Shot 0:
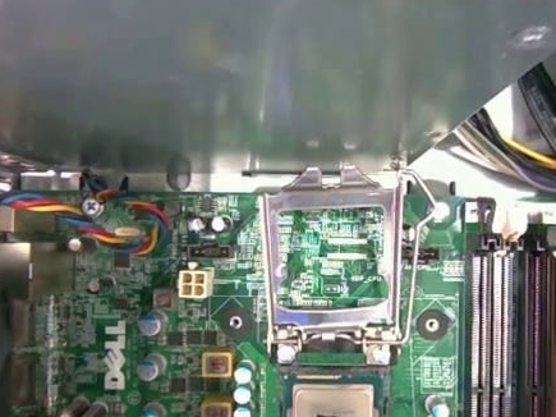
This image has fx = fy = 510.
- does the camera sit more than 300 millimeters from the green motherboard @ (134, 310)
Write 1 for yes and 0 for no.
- 0
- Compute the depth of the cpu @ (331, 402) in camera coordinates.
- 182 millimeters.
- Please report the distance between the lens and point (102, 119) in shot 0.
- 119 millimeters.
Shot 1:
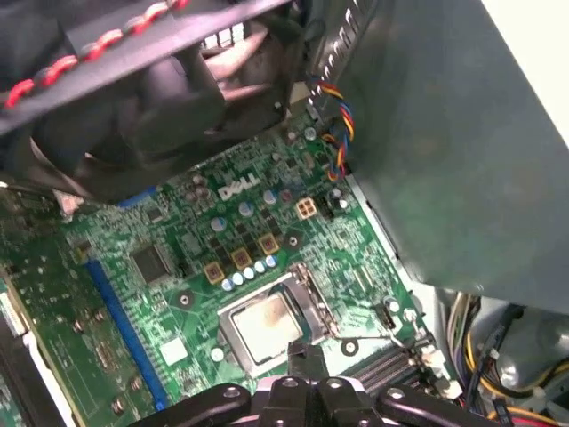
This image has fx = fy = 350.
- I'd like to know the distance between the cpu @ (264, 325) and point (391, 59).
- 156 millimeters.
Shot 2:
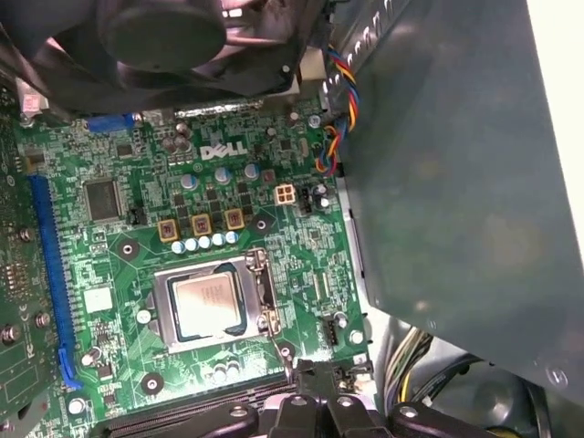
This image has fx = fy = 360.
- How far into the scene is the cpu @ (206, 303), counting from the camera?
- 198 millimeters.
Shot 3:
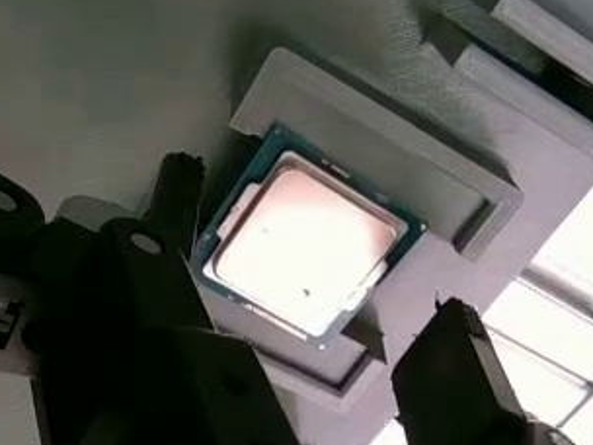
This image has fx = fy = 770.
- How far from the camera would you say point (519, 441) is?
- 117 millimeters.
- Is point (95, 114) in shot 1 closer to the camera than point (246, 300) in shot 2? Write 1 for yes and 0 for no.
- 1
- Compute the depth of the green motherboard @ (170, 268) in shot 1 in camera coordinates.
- 215 millimeters.
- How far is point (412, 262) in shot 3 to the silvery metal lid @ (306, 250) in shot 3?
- 29 millimeters.
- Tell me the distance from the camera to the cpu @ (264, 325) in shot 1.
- 210 millimeters.
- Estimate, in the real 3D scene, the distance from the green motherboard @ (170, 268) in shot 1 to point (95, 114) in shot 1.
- 125 millimeters.
